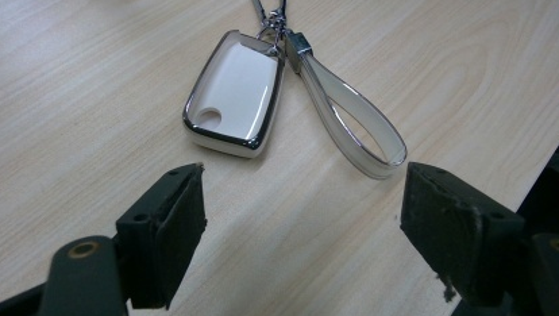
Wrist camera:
### Range to the white key fob @ (235, 92)? Roughly is fine.
About 15 centimetres.

### How far is the point at (481, 241) from where the picture was taken? Roughly is fine.
About 6 centimetres.

### The point at (326, 147) — depth? Roughly is fine.
About 15 centimetres.

